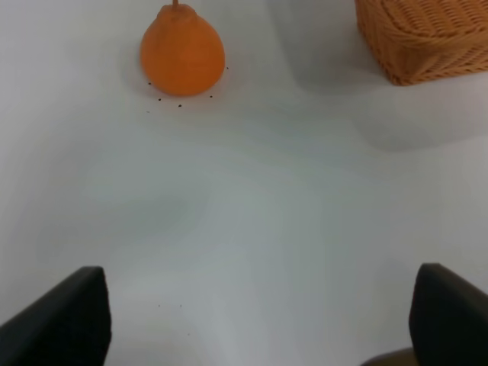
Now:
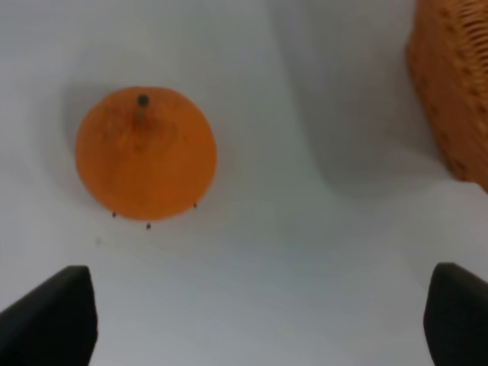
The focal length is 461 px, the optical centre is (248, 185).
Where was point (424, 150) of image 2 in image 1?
[370, 70]
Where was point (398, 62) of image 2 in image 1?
[352, 28]
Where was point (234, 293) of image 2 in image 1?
[231, 141]
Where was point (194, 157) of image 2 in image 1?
[207, 41]
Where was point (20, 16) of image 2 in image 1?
[122, 13]
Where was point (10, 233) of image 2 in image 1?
[95, 106]
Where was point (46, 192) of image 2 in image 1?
[120, 88]
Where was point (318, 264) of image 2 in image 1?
[291, 127]
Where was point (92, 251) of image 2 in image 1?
[142, 116]
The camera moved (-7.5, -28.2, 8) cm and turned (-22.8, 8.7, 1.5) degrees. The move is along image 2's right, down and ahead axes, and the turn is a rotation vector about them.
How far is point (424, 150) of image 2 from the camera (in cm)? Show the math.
Match in image 1: (370, 70)
Lens distortion: small
With the camera's turn undone = (370, 70) rotated by (22.8, -8.7, -1.5) degrees = (308, -155)
Disparity in y = -155 - 150 = -305 px
Pixels from centre = -155 - 185 = -340 px
Depth = (focal length * move down - pixels from centre * move ahead) / disparity = (461 * (-28.2) - (-340) * 8) / (-305) = (-13000.2 - (-2720)) / (-305) = -10280.2 / (-305) = 33.7 cm
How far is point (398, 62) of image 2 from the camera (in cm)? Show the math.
Match in image 1: (352, 28)
Lens distortion: small
With the camera's turn undone = (352, 28) rotated by (22.8, -8.7, -1.5) degrees = (289, -219)
Disparity in y = -219 - 62 = -281 px
Pixels from centre = -219 - 185 = -404 px
Depth = (focal length * move down - pixels from centre * move ahead) / disparity = (461 * (-28.2) - (-404) * 8) / (-281) = (-13000.2 - (-3232)) / (-281) = -9768.2 / (-281) = 34.8 cm
